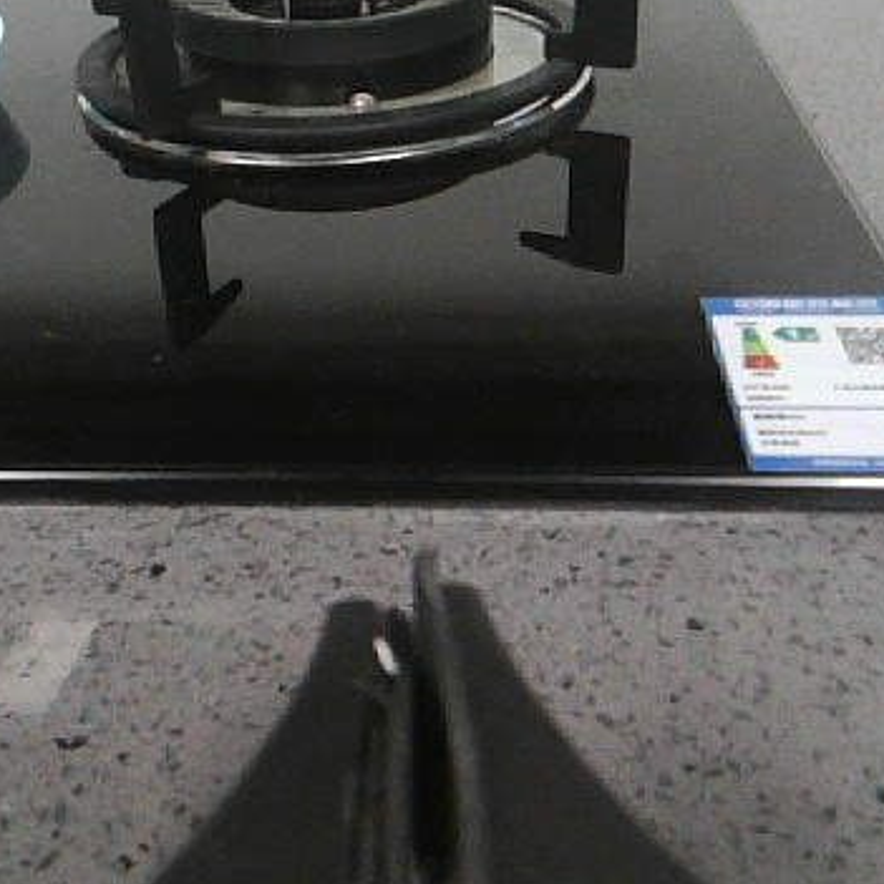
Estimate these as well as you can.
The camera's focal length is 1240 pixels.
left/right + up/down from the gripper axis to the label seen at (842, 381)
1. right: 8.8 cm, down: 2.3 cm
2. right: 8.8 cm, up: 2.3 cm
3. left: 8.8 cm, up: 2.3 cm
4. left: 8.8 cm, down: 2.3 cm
1. right: 8.8 cm, down: 2.3 cm
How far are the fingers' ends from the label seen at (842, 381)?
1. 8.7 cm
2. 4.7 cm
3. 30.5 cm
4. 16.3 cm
4. 16.3 cm
